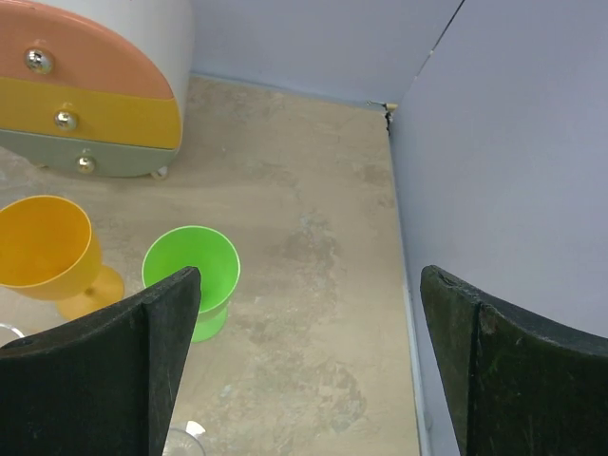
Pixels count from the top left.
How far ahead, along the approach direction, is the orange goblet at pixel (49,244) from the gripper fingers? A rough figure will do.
0.14 m

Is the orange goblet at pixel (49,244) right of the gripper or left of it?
left

